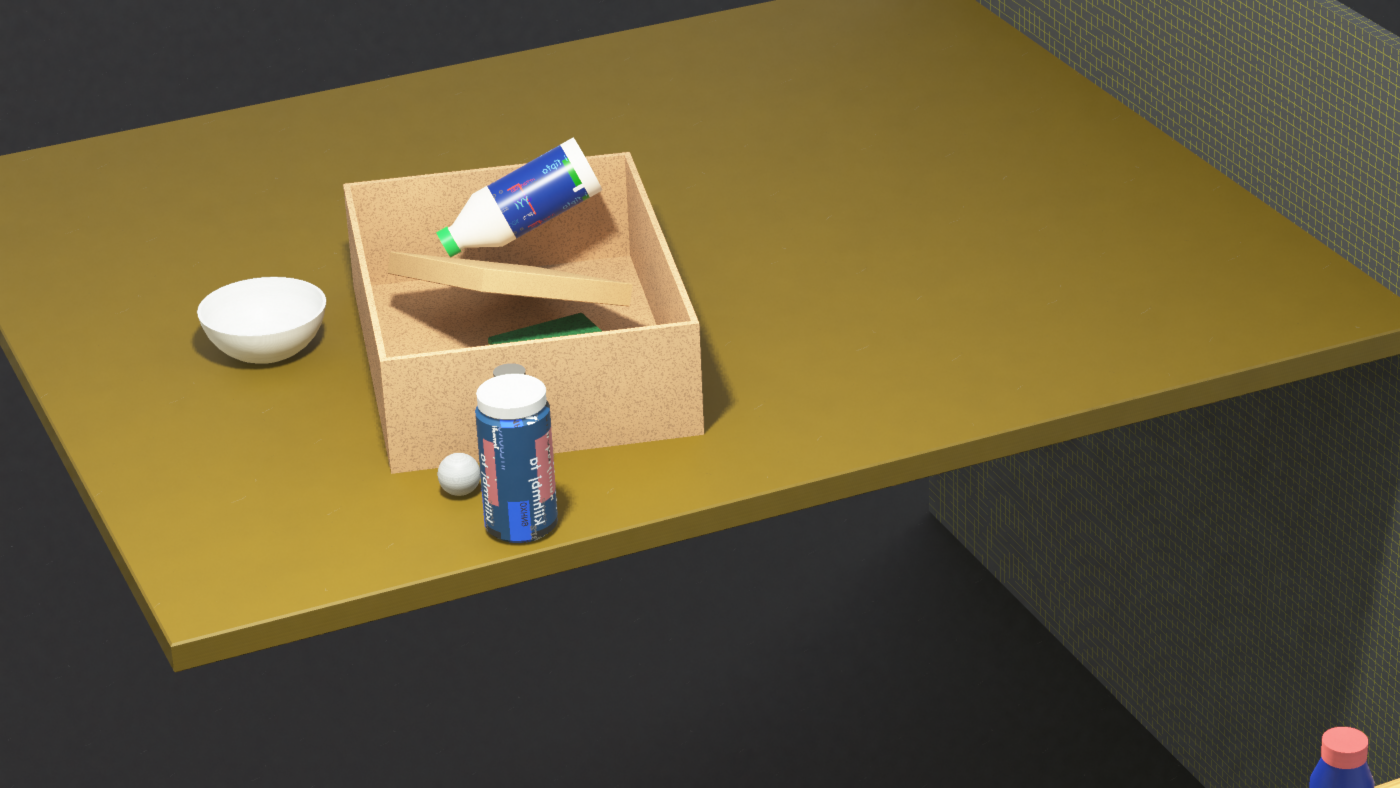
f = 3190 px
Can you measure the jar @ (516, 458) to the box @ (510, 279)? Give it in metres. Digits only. 0.30
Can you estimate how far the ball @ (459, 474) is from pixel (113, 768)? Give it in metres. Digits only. 1.26
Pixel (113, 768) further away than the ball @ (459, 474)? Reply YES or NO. YES
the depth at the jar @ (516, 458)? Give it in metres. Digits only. 2.84
